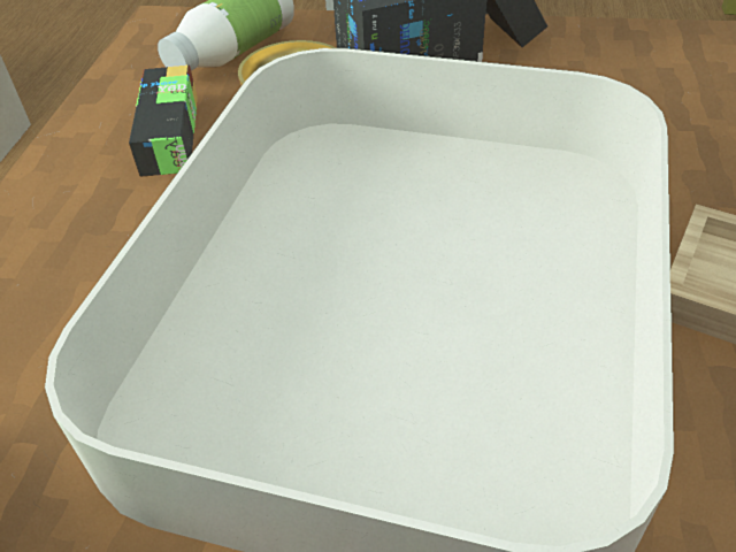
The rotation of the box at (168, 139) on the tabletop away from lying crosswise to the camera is 83°.
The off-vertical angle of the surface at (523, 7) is 0°.
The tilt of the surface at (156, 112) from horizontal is 0°.
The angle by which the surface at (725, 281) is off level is 0°.
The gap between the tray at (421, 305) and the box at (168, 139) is 40 mm.
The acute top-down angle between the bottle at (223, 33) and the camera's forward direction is 39°.
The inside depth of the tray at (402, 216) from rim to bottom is 56 mm.
